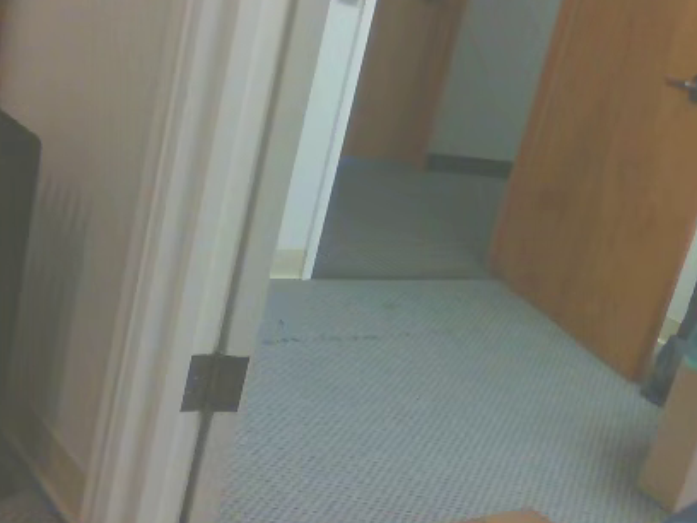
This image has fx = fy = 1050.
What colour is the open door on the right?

The open door on the right is brown.

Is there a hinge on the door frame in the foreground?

Yes, there is a hinge on the door frame in the foreground.

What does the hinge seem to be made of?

Metal.

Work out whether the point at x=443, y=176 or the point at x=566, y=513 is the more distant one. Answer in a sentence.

I think the point at x=443, y=176.

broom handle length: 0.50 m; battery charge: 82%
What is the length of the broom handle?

The broom handle is 0.50 m long.

